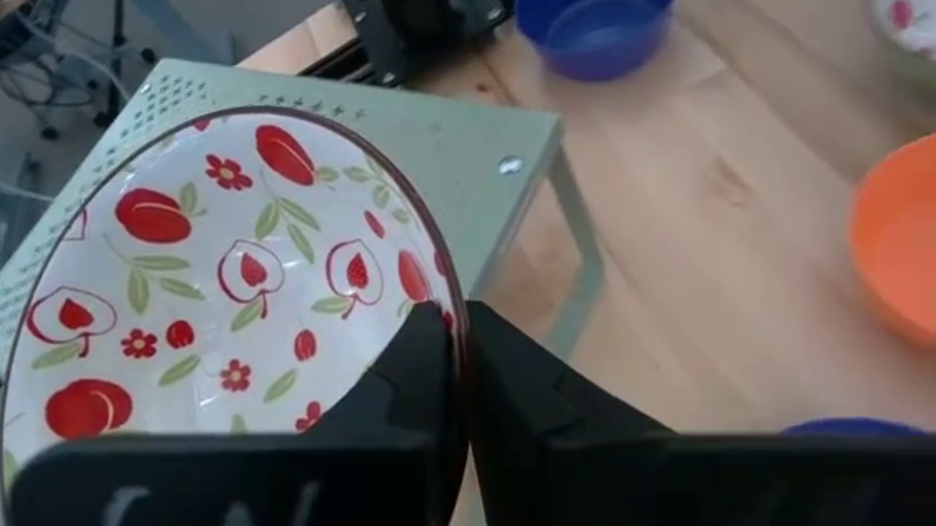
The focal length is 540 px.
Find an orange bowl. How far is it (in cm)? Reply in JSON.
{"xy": [893, 222], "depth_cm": 28.2}
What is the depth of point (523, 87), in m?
0.44
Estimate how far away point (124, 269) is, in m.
0.14
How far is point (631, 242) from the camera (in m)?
0.34
